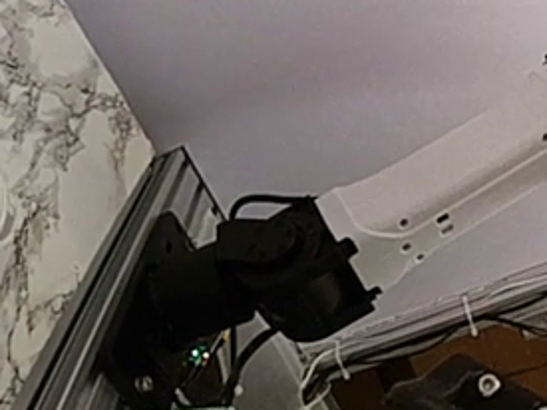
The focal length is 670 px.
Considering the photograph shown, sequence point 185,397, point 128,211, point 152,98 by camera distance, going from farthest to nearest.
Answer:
point 152,98 → point 128,211 → point 185,397

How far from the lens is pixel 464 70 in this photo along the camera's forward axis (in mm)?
611

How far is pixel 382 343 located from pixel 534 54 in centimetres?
35.1

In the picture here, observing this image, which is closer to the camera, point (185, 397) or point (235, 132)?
point (185, 397)

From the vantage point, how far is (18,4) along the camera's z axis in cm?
47.5

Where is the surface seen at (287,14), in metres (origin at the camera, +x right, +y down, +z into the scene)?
(0.014, -0.174, 0.601)

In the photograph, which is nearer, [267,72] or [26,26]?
[26,26]

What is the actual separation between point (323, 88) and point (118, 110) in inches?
7.58

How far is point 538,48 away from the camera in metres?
0.597

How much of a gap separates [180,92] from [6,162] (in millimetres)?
273

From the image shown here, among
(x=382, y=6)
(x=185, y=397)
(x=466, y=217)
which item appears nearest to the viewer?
(x=466, y=217)

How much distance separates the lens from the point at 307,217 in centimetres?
42.5

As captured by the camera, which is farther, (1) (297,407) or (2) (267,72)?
(1) (297,407)

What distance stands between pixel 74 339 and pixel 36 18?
0.261 meters

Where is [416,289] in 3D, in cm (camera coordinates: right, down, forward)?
(15.9, 9.1, 72.8)

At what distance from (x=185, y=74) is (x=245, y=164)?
0.107 meters

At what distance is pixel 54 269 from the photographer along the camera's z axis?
0.392 metres

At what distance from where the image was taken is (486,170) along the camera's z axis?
405mm

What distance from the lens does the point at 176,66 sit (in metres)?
0.625

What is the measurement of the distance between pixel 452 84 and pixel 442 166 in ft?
0.757

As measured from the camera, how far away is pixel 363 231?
1.349 ft

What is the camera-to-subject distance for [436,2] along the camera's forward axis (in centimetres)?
58.7

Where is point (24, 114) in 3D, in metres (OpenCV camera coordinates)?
(-0.165, -0.063, 0.427)
